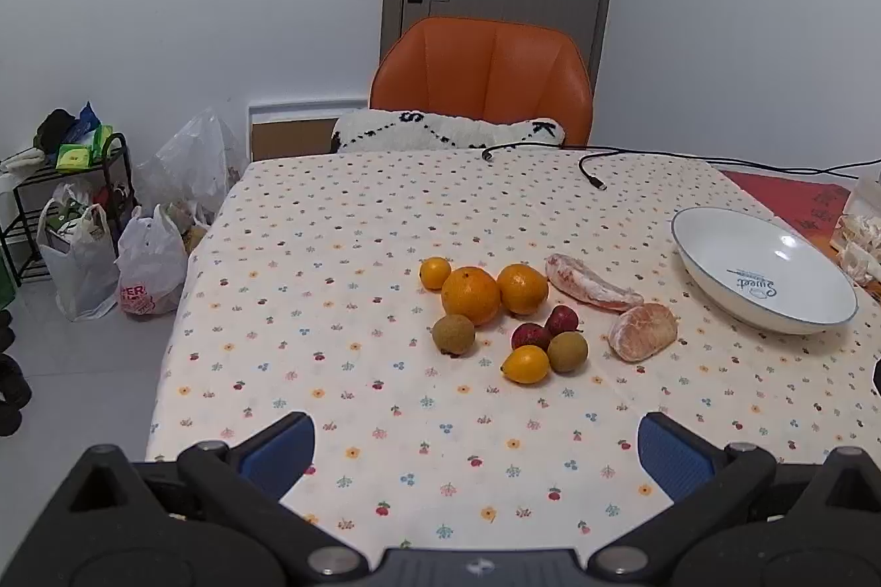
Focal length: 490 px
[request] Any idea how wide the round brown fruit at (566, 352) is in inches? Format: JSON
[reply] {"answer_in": 1.0}
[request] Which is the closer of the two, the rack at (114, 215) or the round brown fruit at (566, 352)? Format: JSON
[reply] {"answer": "round brown fruit"}
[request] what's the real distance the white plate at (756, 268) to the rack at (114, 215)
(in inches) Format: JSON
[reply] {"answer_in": 72.9}
